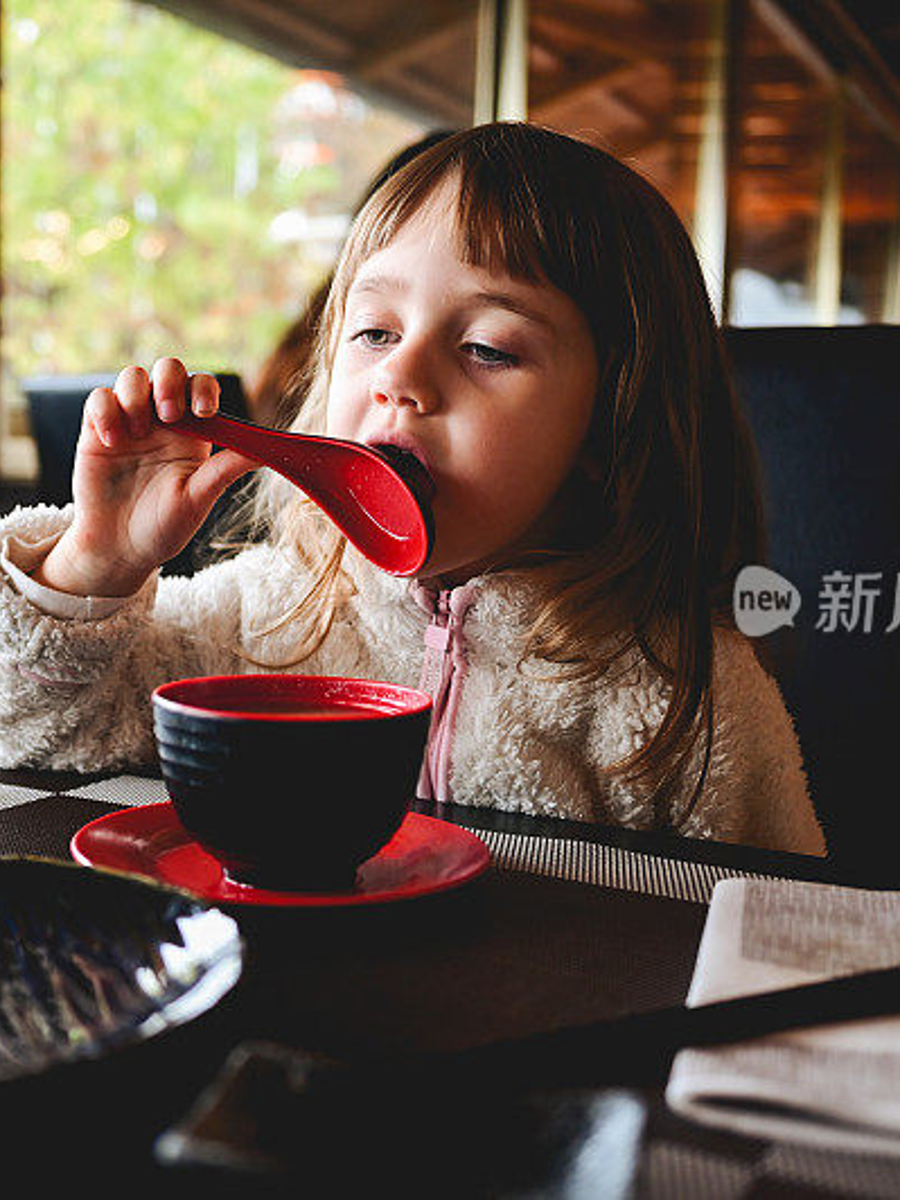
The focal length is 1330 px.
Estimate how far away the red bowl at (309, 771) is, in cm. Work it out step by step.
Endpoints: (154, 739), (428, 739)
Physical size ≈ 10.8 cm
Apparent size = 428 - 154 = 274 px
Depth = focal length * physical size / apparent size = 1330 * 10.8 / 274 = 52.4 cm
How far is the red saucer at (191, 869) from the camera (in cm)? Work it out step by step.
Endpoints: (69, 851), (491, 867)
Physical size ≈ 18.6 cm
Apparent size = sqrt((491 - 69)^2 + (867 - 851)^2) = 422 px
Depth = focal length * physical size / apparent size = 1330 * 18.6 / 422 = 58.6 cm
